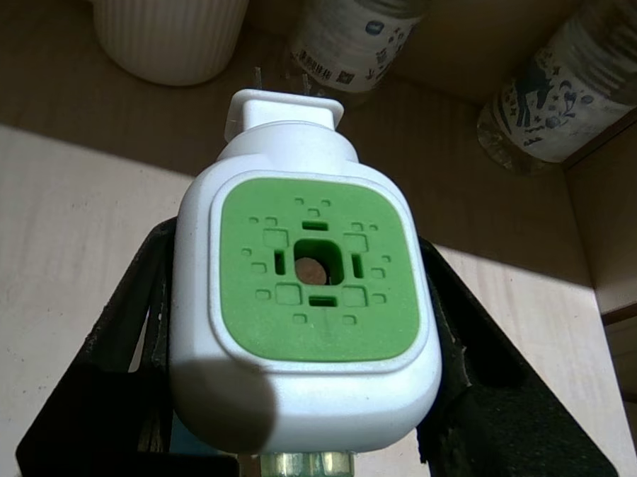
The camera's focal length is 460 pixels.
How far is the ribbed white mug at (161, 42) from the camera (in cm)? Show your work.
Physical size ~ 8.5 cm
Edge pixels: (100, 42), (235, 42)
Size in the image = 235 - 100 = 135 px
Depth = focal length * physical size / size in the image = 460 * 8.5 / 135 = 29.0 cm
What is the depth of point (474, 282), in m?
0.29
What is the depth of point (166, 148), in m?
0.28
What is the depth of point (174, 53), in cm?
27.6
